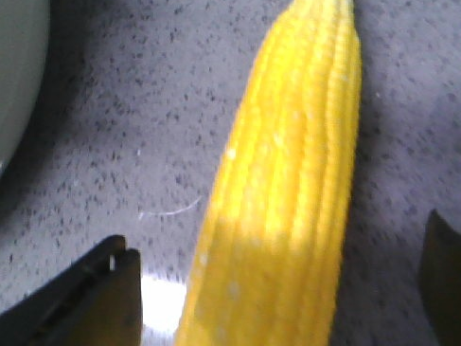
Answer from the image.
Give the end-effector-frame move to the bright yellow corn cob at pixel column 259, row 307, all three parts. Tell me briefly.
Answer:
Looks like 0.6 cm left, 2.6 cm down and 1.6 cm forward.
